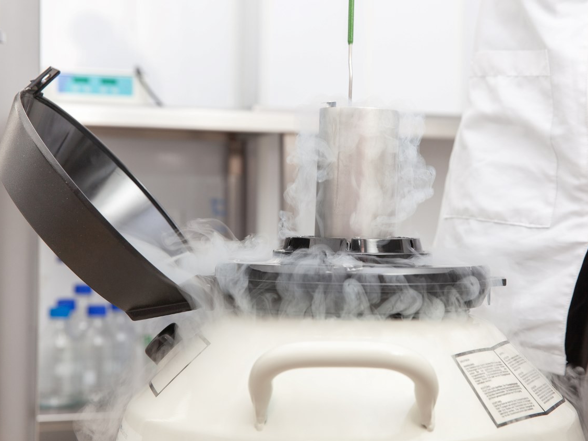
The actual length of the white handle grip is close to 14.6 cm.
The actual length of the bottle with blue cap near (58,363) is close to 20.5 cm.
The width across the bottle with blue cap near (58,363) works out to 7.4 cm.
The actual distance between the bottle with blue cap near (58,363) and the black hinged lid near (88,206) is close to 118.0 cm.
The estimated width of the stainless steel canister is 7.8 cm.
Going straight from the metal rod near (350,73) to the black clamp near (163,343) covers 33.1 cm.
